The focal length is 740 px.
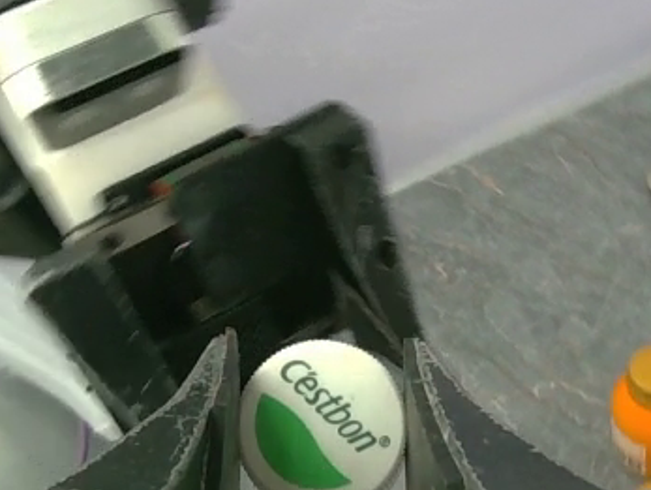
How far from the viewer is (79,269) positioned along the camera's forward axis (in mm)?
193

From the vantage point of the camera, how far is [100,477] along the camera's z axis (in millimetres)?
82

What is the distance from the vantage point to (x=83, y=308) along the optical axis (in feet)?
0.641

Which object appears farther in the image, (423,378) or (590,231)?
(590,231)

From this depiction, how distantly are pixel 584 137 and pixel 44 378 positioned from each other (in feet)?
2.003

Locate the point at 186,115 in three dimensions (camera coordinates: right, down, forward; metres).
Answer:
(-0.040, -0.037, 0.212)

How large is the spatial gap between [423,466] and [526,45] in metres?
0.850

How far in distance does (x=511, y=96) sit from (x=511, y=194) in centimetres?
16.9

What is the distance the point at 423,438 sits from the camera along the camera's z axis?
9.7cm

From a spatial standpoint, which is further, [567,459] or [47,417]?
[47,417]

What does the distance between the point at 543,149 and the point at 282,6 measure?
12.97 inches

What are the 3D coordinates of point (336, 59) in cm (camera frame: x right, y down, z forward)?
(1.3, -20.1, 79.8)

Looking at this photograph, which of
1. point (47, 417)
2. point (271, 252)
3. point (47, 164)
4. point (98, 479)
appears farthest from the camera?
point (47, 417)

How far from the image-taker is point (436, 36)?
2.678 feet

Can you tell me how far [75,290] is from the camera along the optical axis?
193mm

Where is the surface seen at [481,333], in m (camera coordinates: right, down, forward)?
(0.148, 0.084, 0.694)

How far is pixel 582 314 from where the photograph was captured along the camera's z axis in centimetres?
67.3

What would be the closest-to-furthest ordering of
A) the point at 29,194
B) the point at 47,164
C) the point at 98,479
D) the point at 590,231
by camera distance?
the point at 98,479
the point at 47,164
the point at 29,194
the point at 590,231

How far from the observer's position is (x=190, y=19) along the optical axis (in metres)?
0.182

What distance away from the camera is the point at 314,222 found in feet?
0.764

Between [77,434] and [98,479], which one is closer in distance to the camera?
[98,479]

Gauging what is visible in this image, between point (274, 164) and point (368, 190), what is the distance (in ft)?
0.095

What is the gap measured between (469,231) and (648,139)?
0.723ft
